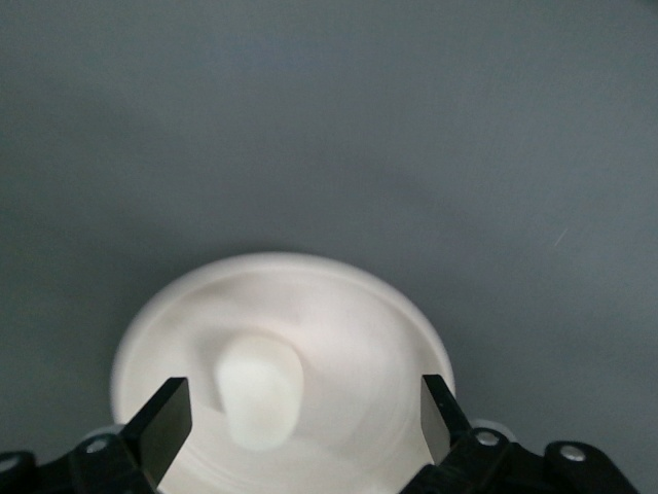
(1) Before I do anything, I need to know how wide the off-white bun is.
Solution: 53 millimeters
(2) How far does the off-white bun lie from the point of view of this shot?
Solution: 250 millimeters
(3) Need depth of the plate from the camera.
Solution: 231 millimeters
